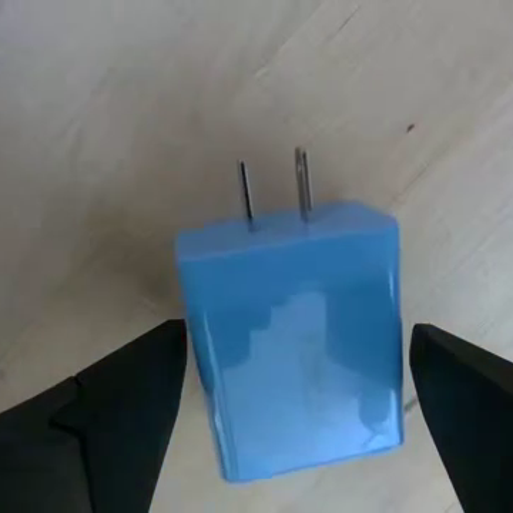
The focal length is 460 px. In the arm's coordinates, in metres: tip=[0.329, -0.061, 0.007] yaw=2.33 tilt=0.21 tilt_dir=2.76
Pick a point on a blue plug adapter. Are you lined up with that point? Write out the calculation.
Blue plug adapter: at (291, 335)
Going straight down, the gripper lands at: (296, 341)
Gap right in the image ≈ -0.005 m
Gap up in the image ≈ 0.008 m
Image right, in the arm's axes = (cos(yaw), sin(yaw)) = (cos(2.33), sin(2.33)) = (-0.688, 0.725)
Image up, in the arm's axes = (-sin(yaw), cos(yaw)) = (-0.725, -0.688)
Move = gap right × image right + gap up × image up = -0.005 × (-0.688, 0.725) + 0.008 × (-0.725, -0.688) = (-0.002, -0.009) m
Goal = tip + move = (0.329, -0.061) + (-0.002, -0.009) = (0.327, -0.070) m
Length of the move = √((-0.002)² + (-0.009)²) = 0.009 m
Lined up (within 0.02 m)? 0.009 < 0.02, so yes
